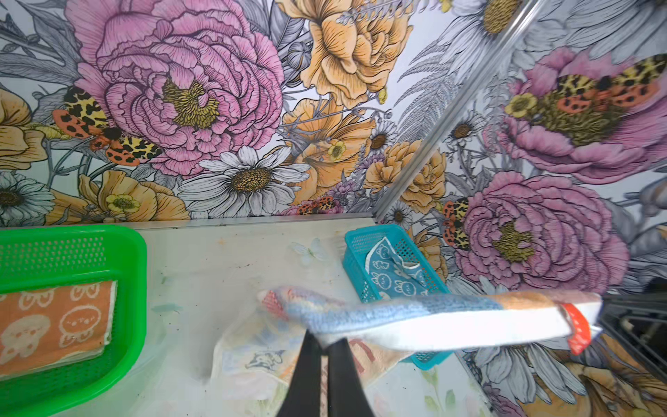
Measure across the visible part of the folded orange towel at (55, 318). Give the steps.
Actual size ≈ 12.4 cm
Edges: (52, 288), (62, 365)
Size in pixels = √((62 − 52)² + (365 − 288)²) = 78 px
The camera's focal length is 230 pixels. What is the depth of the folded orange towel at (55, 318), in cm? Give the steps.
Distance = focal length × actual size ÷ size in pixels = 230 × 12.4 ÷ 78 = 36.6 cm
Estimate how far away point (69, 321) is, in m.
0.39
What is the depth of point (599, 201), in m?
0.51
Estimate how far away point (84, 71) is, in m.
0.36
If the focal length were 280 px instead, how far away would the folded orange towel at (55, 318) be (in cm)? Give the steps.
Distance = focal length × actual size ÷ size in pixels = 280 × 12.4 ÷ 78 = 44.5 cm
